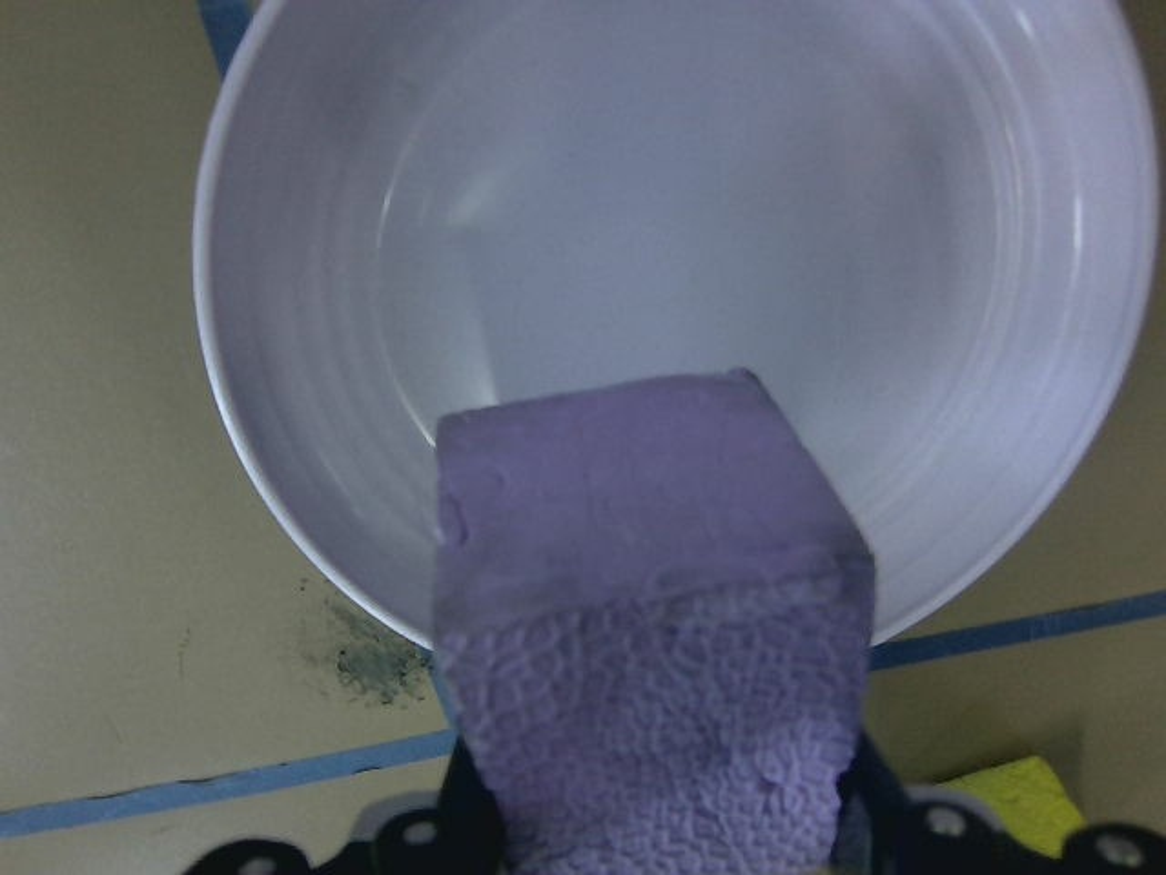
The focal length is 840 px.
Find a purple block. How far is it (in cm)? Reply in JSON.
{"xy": [647, 640], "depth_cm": 10.4}
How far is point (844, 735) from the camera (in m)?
0.116
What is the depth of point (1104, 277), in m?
0.186
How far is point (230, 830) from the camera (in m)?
0.268
